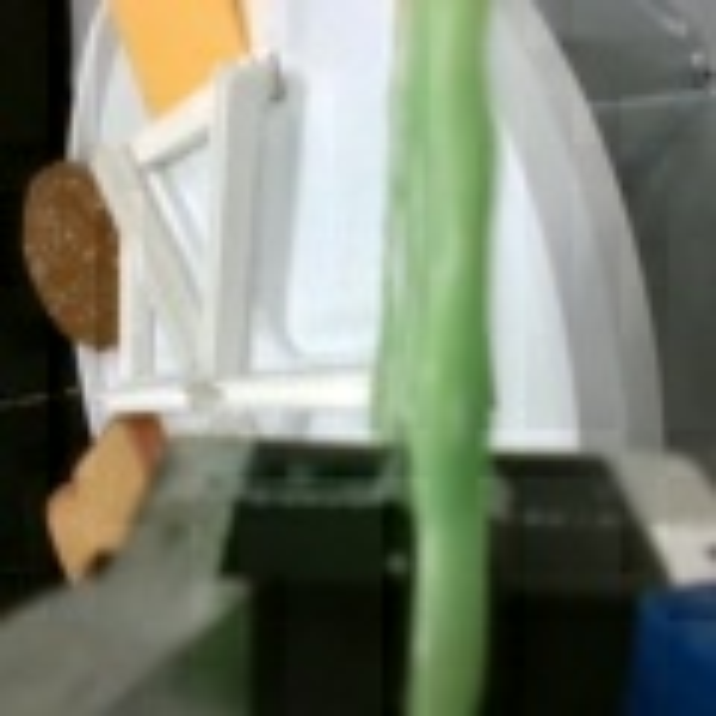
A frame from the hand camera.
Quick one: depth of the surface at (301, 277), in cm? Approx. 23.8 cm.
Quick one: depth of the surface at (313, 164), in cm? Approx. 22.8 cm.
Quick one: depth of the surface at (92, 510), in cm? Approx. 35.8 cm.
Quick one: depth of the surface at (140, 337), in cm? Approx. 32.9 cm.
